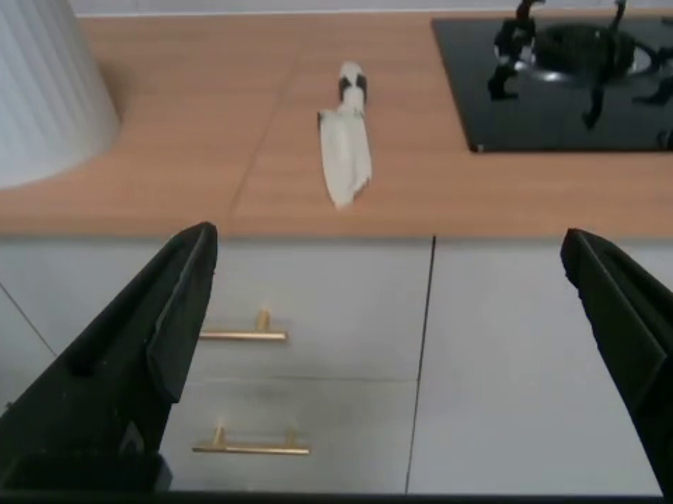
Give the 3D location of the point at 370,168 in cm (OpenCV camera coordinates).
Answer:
(2.8, -6.6, 36.1)

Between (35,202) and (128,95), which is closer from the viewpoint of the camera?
(35,202)

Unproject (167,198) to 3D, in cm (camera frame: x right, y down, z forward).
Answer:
(-13.0, -4.1, 35.8)

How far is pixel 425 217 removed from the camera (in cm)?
32.4

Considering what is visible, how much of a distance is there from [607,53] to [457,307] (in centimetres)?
36.5

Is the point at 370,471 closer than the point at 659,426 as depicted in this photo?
No

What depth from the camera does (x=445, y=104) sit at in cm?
46.0

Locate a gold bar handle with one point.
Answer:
(244, 336)

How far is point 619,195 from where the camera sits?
13.08 inches

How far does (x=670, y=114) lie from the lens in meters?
0.419

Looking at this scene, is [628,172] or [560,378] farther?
[560,378]

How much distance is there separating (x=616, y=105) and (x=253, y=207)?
370 mm

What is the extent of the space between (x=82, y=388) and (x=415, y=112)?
423 millimetres

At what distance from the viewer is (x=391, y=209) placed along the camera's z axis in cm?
33.2

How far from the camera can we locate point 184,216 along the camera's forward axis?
0.340m

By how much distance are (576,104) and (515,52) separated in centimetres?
13.4

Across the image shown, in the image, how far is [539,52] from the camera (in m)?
0.524

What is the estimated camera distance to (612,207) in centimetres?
32.2
